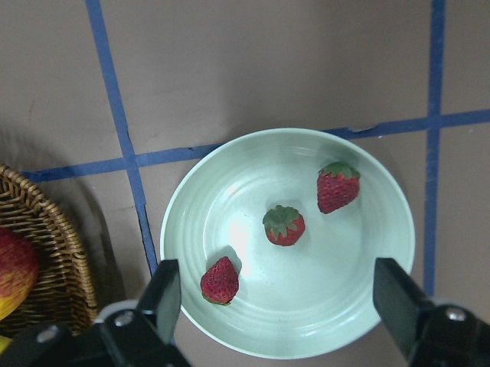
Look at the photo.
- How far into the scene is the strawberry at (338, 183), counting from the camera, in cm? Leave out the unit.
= 25.3
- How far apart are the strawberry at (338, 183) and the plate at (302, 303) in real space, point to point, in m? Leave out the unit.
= 0.121
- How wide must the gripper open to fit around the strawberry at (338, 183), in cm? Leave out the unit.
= 2.9
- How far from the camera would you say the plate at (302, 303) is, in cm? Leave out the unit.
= 31.0
